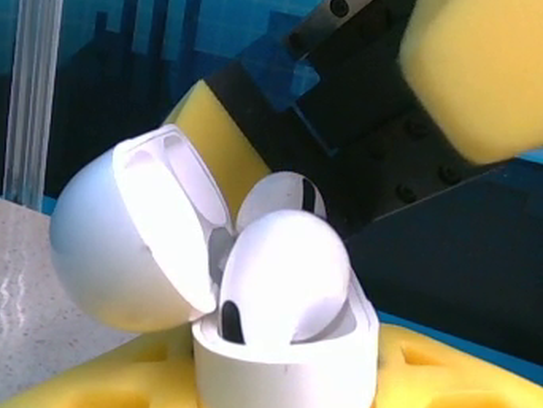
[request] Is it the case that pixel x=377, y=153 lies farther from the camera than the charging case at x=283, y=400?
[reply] yes
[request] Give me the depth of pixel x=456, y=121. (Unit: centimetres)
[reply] The depth is 6.2 cm.
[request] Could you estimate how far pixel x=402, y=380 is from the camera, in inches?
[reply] It's roughly 3.0 in from the lens.
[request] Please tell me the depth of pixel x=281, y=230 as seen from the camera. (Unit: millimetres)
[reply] 73 mm.
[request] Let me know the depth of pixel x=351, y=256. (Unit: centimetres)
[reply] 70.6 cm or so.
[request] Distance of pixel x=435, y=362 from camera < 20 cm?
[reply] yes
